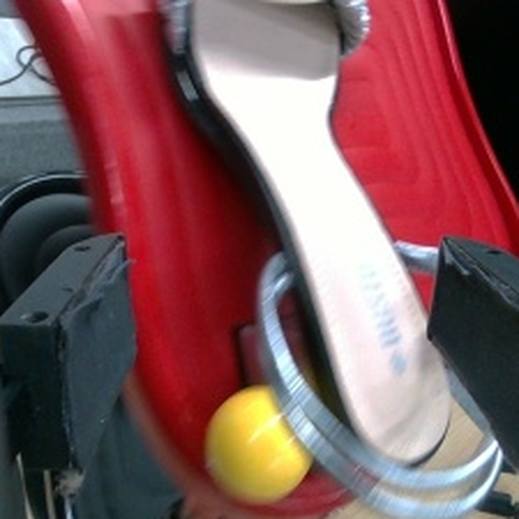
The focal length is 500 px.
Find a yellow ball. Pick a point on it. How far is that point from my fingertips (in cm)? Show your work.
Where the fingertips would meet: at (296, 305), depth ≈ 11.2 cm
Yellow ball: at (259, 462), depth ≈ 13.8 cm
Ahead = object depth - fingertip depth = 13.8 - 11.2 = 2.6 cm
Right of the fingertips ≈ -0.8 cm
Down from the fingertips ≈ 4.5 cm
Straight-line distance = √(ahead² + right² + down²) = √(2.6² + (-0.8)² + 4.5²) = 5.3 cm
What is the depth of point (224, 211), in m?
0.19
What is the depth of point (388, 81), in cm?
28.1
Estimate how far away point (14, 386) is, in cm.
7.1
